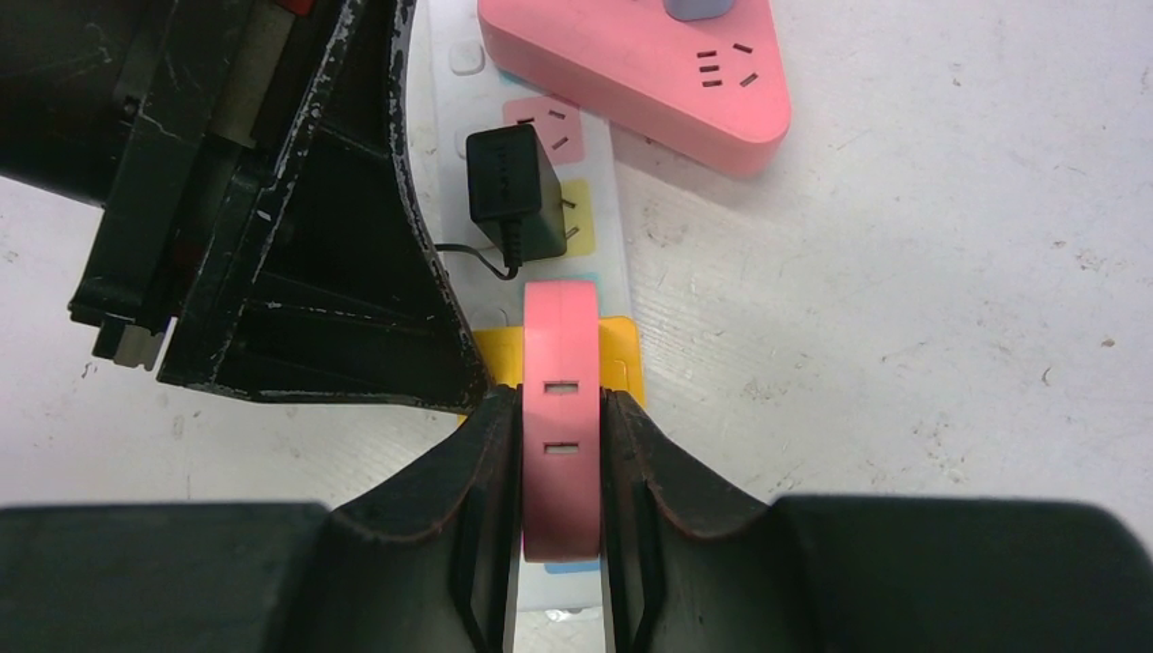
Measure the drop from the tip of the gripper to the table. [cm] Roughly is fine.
approx. 12 centimeters

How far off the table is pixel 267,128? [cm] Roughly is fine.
approx. 17 centimeters

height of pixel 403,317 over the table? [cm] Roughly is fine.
approx. 13 centimeters

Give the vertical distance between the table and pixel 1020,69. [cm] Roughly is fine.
approx. 0 centimeters

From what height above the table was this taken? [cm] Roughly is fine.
approx. 27 centimeters

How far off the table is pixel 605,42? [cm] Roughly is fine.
approx. 6 centimeters

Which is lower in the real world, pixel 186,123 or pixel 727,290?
pixel 727,290

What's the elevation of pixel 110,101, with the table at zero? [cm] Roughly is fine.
approx. 18 centimeters

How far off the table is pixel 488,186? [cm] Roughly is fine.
approx. 8 centimeters

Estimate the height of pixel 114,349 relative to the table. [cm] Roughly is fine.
approx. 17 centimeters

